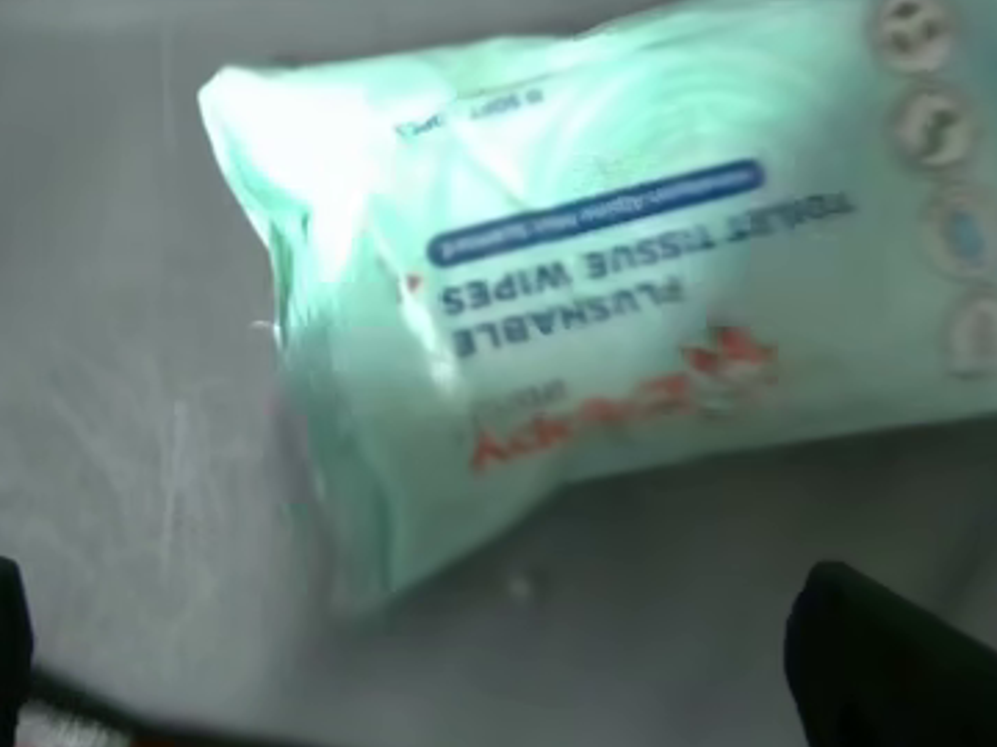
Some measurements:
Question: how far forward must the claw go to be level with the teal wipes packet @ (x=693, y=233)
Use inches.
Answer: 2 inches

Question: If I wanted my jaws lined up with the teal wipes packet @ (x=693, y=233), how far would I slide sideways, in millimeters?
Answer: 42 millimeters right

